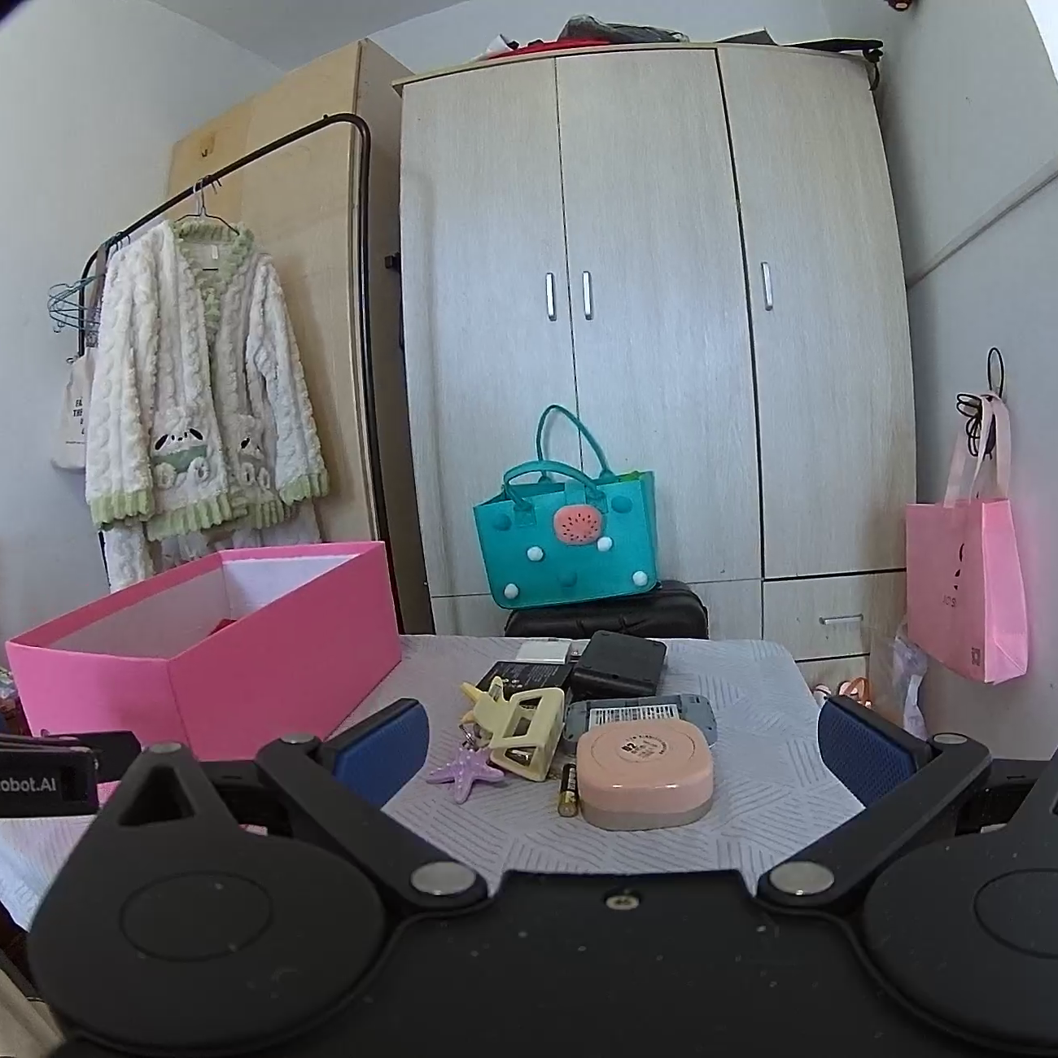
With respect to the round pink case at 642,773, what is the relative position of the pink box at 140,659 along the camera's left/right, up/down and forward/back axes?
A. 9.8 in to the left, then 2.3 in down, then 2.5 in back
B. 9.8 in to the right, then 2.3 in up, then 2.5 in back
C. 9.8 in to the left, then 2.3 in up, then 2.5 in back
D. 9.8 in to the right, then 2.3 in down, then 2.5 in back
C
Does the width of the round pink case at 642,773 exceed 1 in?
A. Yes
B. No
A
